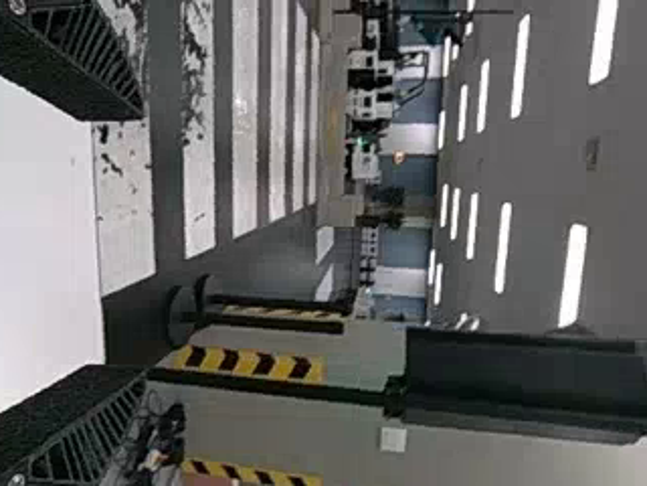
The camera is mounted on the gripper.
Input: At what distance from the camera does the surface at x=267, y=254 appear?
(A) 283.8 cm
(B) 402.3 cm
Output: (B)
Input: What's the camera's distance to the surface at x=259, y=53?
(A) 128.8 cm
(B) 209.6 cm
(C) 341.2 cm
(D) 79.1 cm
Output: (C)
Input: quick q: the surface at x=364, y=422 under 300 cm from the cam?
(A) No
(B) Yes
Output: (B)
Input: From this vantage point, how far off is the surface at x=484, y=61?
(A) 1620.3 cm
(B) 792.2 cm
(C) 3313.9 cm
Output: (B)
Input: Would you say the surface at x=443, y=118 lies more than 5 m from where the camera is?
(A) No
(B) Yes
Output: (B)
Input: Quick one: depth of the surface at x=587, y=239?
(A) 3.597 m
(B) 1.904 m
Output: (A)
